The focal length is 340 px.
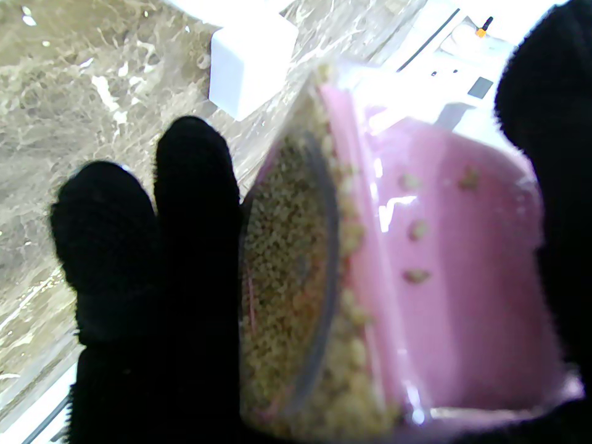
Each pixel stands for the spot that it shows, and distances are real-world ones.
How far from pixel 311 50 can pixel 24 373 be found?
0.420 m

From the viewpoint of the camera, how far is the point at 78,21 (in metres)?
0.140

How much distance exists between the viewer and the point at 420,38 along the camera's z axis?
82.4 centimetres

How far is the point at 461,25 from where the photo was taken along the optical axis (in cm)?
97.1

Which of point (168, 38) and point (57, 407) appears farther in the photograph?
point (57, 407)

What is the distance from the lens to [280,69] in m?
0.263

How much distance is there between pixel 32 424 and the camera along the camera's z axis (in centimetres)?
38.9

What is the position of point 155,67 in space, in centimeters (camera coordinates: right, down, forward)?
(-7.8, -8.7, 19.2)

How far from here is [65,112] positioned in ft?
0.538

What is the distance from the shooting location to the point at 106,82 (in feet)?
0.565

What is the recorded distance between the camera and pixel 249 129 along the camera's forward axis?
14.66 inches

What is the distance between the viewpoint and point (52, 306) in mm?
279

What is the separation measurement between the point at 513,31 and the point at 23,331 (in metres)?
1.324

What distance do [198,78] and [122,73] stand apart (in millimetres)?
64

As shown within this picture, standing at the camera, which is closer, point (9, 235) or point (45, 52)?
point (45, 52)

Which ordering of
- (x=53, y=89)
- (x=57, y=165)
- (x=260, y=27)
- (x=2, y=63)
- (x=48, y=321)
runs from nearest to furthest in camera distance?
(x=2, y=63)
(x=53, y=89)
(x=57, y=165)
(x=260, y=27)
(x=48, y=321)

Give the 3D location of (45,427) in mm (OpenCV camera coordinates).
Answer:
(-281, 232, 391)

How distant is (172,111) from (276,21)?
0.098 metres

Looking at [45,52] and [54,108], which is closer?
[45,52]

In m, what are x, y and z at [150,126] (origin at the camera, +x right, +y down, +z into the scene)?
(-0.095, -0.063, 0.226)

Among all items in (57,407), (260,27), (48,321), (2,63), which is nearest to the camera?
(2,63)

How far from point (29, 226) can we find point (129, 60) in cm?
10.8

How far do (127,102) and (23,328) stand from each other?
0.656ft
